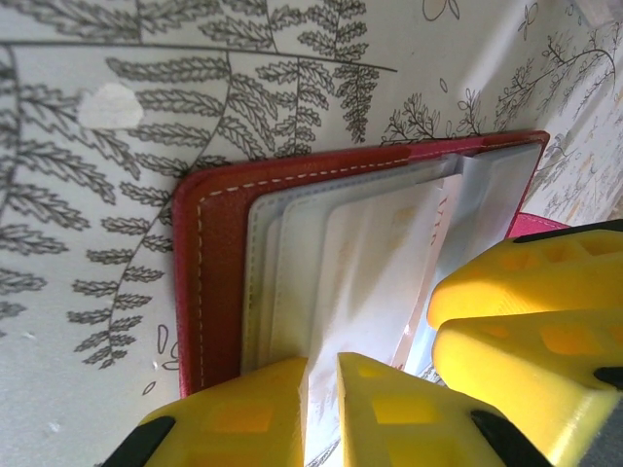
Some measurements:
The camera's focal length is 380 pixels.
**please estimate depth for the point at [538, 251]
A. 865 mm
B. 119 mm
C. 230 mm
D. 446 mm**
B

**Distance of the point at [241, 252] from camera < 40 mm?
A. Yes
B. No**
B

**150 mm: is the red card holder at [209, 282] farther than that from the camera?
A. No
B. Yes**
A

